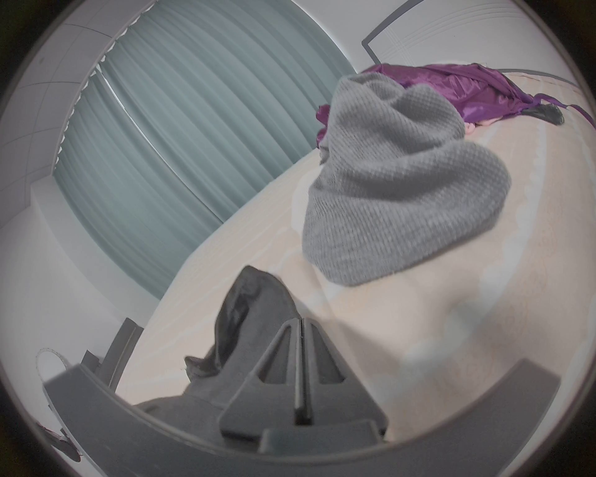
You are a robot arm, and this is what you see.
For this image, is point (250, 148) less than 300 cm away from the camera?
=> Yep
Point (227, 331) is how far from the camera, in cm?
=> About 13.4 cm
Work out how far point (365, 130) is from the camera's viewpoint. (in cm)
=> About 9.4 cm
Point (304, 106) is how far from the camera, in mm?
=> About 1035 mm
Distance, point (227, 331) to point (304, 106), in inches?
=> About 56.6 in
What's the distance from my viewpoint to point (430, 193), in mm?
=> About 74 mm
